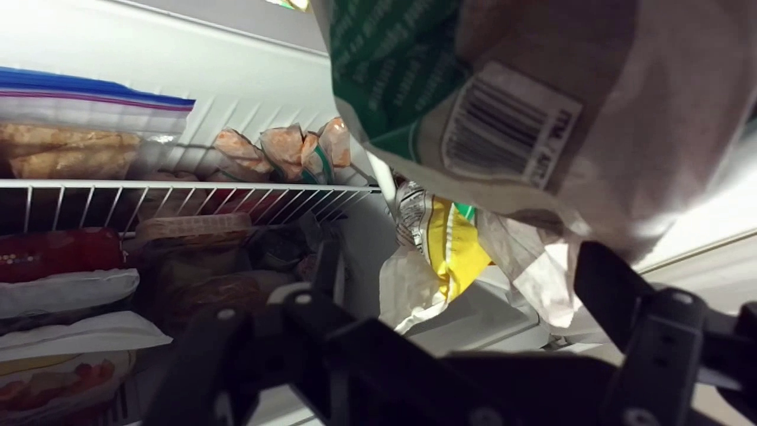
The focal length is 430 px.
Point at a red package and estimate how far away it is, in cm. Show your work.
Location: (40, 255)
Edges: (58, 231), (62, 273)
Apparent size = √((62 − 58)² + (273 − 231)²) = 42 px
Physical size ≈ 5.3 cm
Distance from the camera = focal length × physical size ÷ apparent size = 430 × 5.3 ÷ 42 = 54.3 cm
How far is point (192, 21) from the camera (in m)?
0.466
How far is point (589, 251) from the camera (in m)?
0.150
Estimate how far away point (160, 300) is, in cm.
60.4
